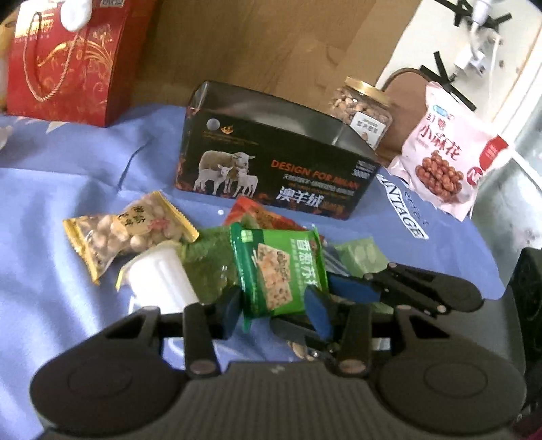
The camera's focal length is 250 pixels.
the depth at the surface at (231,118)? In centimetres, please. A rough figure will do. 19
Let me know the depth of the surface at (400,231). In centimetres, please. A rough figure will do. 33
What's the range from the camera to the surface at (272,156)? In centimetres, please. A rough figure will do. 22
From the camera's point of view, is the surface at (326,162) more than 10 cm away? yes
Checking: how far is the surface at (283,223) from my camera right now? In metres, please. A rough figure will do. 0.23
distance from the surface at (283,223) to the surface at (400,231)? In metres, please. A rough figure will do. 0.20
